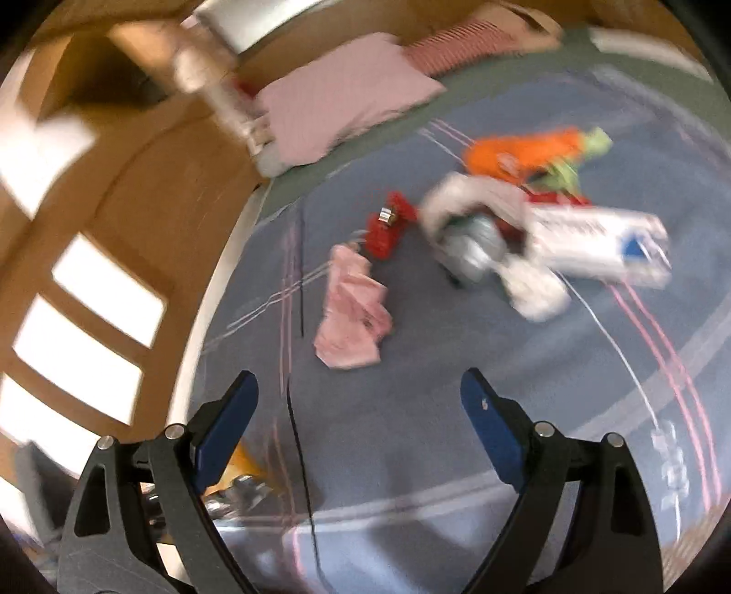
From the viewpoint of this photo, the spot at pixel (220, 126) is 74.0 centimetres away.
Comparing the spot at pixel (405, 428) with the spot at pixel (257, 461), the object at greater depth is the spot at pixel (257, 461).
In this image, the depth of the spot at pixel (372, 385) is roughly 24.4 centimetres.
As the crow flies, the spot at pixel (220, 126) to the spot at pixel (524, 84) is 90.9 centimetres.
